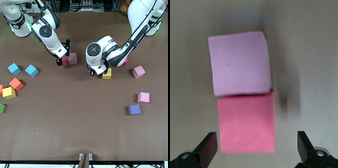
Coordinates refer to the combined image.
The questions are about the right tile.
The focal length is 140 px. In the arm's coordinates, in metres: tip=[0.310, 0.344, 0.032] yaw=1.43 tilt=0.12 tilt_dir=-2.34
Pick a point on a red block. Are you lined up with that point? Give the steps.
Red block: at (247, 122)
Going straight down, the gripper lands at: (257, 133)
Gap right in the image: about -0.007 m
Gap up in the image: about 0.021 m
Image right, in the arm's axes = (cos(yaw), sin(yaw)) = (cos(1.43), sin(1.43)) = (0.140, 0.990)
Image up, in the arm's axes = (-sin(yaw), cos(yaw)) = (-0.990, 0.140)
Move = gap right * image right + gap up * image up = -0.007 * (0.140, 0.990) + 0.021 * (-0.990, 0.140) = (-0.022, -0.004) m
New position = tip + move = (0.310, 0.344) + (-0.022, -0.004) = (0.288, 0.340) m
Length of the move = sqrt((-0.022)^2 + (-0.004)^2) = 0.022 m
Lined up (within 0.02 m)? 0.022 >= 0.02, so no
